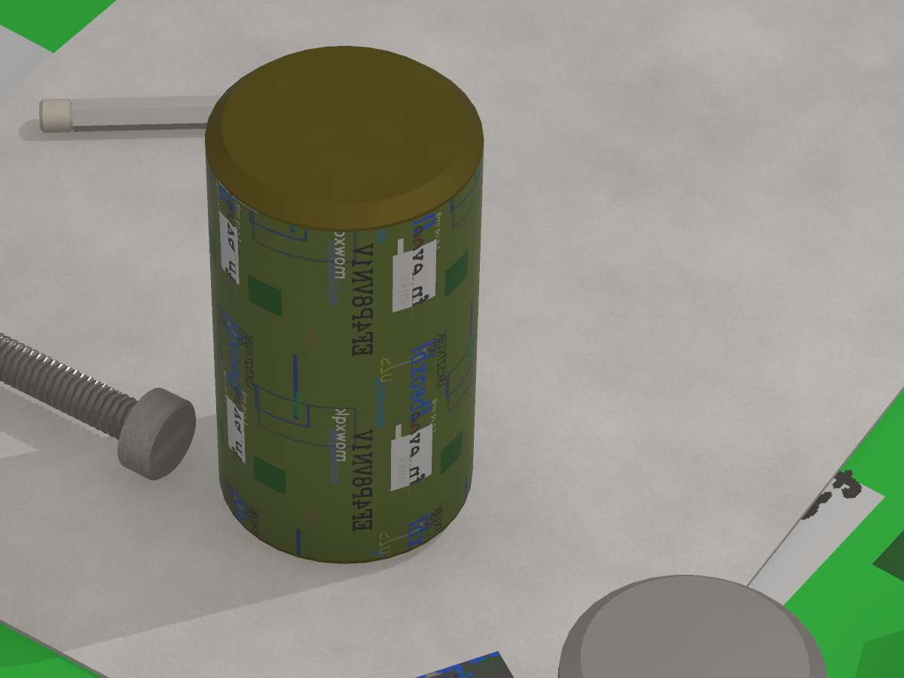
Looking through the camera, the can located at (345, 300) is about 77.6 centimetres away.
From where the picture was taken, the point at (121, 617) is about 83.0 centimetres away.
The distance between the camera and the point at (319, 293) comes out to 77.5 centimetres.
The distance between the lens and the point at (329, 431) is 80.6 centimetres.
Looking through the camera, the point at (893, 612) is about 83.8 centimetres away.
